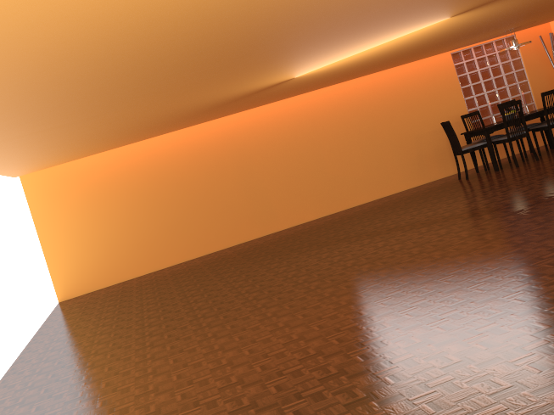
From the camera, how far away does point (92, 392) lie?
14.6ft

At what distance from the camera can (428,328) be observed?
3665 mm

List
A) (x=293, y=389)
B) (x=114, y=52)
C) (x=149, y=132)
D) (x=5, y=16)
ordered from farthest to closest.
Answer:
(x=149, y=132) → (x=114, y=52) → (x=293, y=389) → (x=5, y=16)

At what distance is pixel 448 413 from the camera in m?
2.59

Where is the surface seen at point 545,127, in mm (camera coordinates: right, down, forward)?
(3432, -1019, 9580)

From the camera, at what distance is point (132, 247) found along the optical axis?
10161mm

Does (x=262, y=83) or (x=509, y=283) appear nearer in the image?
(x=509, y=283)

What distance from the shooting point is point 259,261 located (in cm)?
796

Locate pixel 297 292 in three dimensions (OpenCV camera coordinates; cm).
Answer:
(15, 63, 560)

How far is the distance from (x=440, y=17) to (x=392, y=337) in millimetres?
3424

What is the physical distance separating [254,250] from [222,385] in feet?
17.5

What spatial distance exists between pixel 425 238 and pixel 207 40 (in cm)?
300

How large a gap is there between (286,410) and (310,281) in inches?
110

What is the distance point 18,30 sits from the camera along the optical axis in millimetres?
2685

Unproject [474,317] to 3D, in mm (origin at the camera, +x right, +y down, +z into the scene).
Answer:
(938, 522, 3601)

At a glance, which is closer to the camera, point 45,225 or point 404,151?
point 45,225

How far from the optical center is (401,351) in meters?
3.43

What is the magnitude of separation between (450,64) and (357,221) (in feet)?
11.5

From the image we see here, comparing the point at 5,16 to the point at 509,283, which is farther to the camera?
the point at 509,283

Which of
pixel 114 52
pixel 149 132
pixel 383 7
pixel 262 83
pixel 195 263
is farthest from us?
pixel 195 263

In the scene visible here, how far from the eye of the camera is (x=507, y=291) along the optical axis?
3.88 metres

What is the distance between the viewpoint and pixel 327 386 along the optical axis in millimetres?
3263

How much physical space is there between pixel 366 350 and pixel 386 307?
752mm
